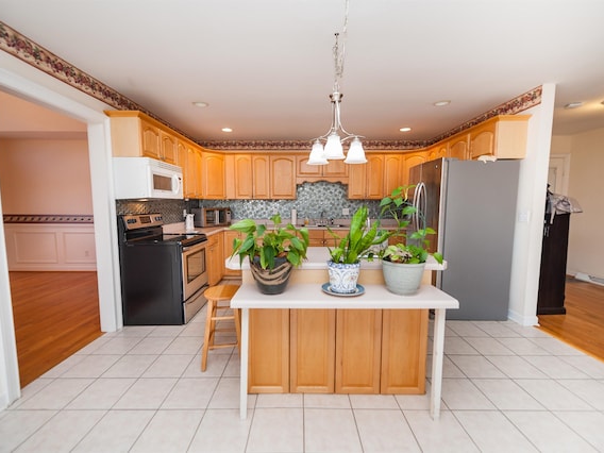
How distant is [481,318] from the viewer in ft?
10.2

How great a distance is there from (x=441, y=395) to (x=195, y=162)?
396 centimetres

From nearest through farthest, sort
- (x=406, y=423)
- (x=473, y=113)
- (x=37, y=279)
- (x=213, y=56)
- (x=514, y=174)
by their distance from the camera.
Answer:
(x=406, y=423), (x=213, y=56), (x=514, y=174), (x=473, y=113), (x=37, y=279)

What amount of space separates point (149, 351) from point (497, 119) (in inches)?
160

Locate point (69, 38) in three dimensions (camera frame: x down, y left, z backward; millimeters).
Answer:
(-1301, 1612, -1914)

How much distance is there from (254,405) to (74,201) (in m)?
5.10

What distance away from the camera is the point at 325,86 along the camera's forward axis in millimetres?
2696

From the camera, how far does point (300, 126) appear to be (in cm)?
404

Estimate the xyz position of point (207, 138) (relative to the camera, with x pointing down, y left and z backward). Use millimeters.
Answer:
(-1522, 1636, -4823)

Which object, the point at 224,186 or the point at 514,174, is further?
the point at 224,186

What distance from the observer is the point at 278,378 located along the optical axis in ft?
6.23

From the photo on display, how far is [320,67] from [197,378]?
2.62m

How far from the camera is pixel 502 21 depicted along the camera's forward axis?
176 cm

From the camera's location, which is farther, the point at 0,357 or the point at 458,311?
the point at 458,311

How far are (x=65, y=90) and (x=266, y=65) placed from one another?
1634 mm

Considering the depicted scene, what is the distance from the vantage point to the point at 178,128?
416cm

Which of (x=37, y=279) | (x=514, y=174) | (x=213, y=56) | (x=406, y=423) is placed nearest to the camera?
(x=406, y=423)

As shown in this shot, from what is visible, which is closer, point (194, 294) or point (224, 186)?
point (194, 294)

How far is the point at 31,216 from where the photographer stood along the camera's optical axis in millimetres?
4873

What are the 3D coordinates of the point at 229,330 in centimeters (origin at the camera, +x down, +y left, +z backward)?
(106, 75, -285)

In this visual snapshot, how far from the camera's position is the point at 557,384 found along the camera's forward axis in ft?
6.63

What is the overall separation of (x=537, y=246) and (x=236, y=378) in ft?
10.4

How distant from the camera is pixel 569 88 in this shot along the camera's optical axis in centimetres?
284
